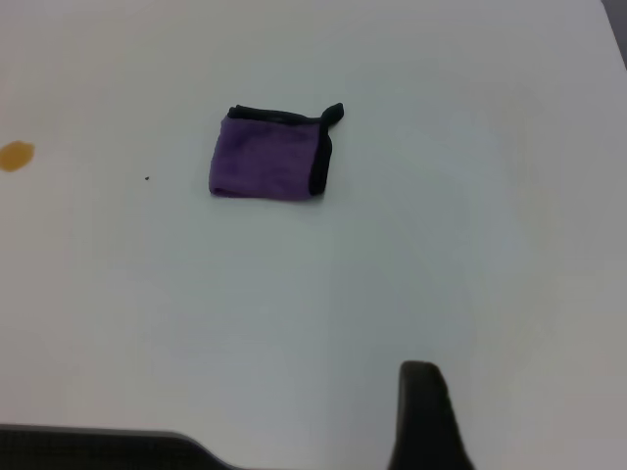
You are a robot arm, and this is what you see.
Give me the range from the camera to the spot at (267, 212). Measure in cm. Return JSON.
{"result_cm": 55.9}
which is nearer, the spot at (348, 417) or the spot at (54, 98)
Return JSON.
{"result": "spot at (348, 417)"}
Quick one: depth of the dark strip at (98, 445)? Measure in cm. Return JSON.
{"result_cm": 44.9}
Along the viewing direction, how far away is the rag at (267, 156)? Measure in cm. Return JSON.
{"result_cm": 57.6}
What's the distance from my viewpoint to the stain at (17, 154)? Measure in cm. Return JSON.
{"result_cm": 60.0}
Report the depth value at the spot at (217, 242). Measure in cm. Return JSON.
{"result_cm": 54.4}
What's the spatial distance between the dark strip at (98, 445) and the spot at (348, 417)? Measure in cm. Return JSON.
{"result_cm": 18.8}
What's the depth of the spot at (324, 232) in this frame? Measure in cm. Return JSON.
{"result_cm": 54.4}
